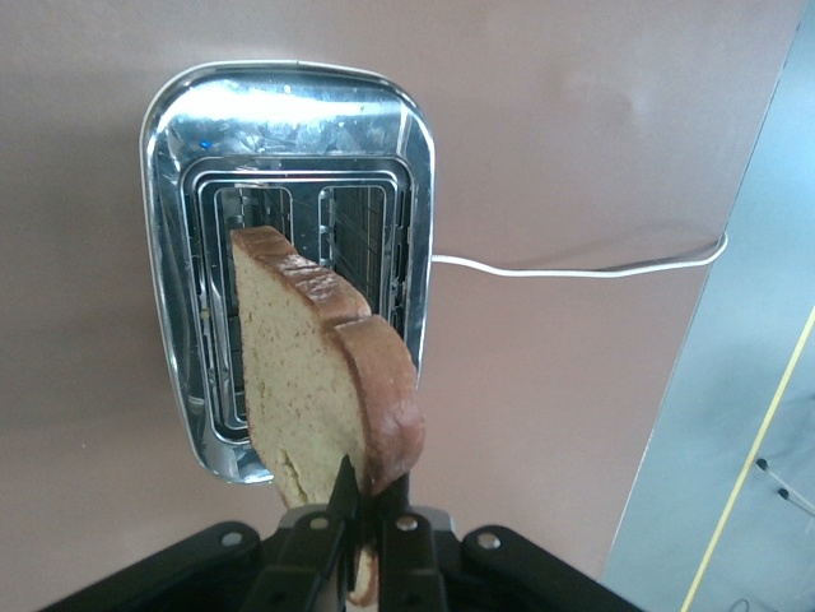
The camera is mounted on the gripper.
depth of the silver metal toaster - 10.0 inches
